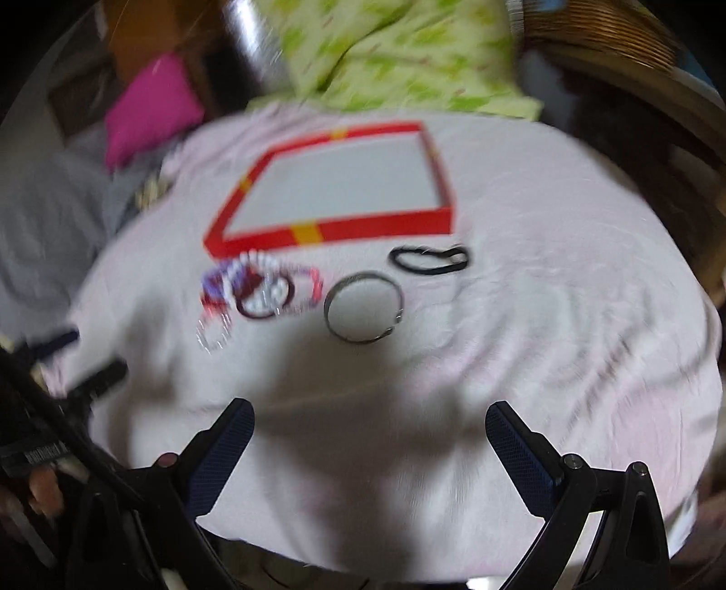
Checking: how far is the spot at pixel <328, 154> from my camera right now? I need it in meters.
0.410 meters.

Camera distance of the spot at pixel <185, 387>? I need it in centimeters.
The camera is 20.0 centimeters from the spot at pixel <185, 387>.

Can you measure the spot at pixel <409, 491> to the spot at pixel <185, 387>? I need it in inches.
Just about 7.8 inches.

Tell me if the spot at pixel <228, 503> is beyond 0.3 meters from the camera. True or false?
False.

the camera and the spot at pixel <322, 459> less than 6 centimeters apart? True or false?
False.

